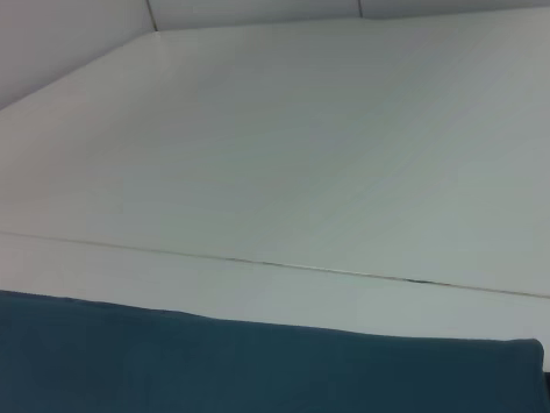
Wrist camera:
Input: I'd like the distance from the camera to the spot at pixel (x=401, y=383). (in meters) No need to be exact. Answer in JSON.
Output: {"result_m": 0.36}
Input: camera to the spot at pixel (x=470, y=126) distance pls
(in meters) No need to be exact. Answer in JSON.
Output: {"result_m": 0.63}
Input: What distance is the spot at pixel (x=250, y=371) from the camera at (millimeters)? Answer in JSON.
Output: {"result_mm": 396}
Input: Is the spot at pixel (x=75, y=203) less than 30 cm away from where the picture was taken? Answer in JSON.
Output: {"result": false}
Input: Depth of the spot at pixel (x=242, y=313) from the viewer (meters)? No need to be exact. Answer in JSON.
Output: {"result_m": 0.46}
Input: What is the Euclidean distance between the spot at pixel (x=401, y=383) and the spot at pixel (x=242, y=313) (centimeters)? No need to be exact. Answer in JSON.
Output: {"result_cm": 13}
